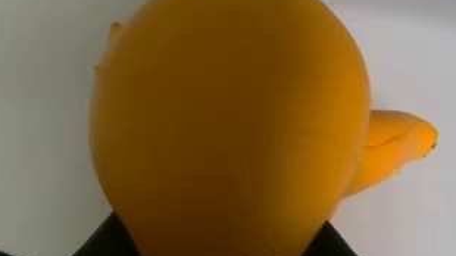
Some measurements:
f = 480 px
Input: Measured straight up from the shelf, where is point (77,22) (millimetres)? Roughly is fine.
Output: ~0 mm
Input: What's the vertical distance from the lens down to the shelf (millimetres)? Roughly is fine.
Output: ~182 mm
